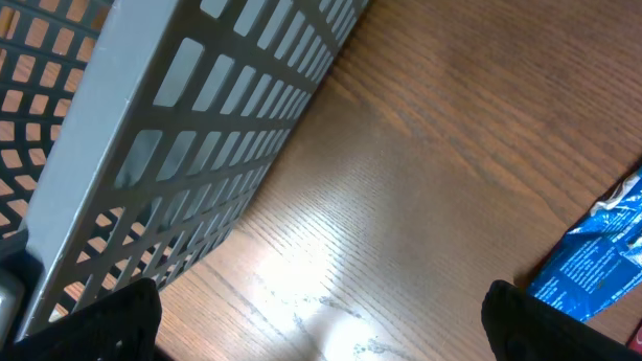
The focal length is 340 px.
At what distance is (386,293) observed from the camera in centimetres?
34.7

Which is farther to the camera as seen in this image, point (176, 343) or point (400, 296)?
point (176, 343)

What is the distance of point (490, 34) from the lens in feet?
0.984

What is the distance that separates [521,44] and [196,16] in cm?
29.7

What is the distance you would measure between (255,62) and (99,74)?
0.079 metres

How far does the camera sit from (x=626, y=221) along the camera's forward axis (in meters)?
0.272

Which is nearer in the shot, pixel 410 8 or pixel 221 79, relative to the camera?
pixel 221 79

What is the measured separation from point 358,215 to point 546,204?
17.0 cm

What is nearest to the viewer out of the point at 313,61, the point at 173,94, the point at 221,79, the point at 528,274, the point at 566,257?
the point at 173,94

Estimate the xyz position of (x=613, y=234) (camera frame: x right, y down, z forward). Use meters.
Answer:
(0.238, 0.044, 0.275)

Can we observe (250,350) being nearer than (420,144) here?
No

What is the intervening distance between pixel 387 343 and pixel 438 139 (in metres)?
0.214

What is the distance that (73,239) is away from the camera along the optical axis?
106 mm

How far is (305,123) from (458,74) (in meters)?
0.153

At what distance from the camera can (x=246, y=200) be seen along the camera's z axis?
0.340 meters

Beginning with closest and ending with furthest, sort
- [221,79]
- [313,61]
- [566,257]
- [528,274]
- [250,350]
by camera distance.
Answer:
[221,79] < [313,61] < [566,257] < [528,274] < [250,350]

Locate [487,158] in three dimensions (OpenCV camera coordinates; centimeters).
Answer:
(15.3, -2.0, 31.1)

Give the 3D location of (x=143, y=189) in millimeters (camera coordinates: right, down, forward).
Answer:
(-72, 4, 136)

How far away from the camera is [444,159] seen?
32.0cm

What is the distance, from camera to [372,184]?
340mm

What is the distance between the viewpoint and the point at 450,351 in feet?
1.104

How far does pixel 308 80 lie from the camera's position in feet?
0.899

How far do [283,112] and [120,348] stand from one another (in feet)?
0.669
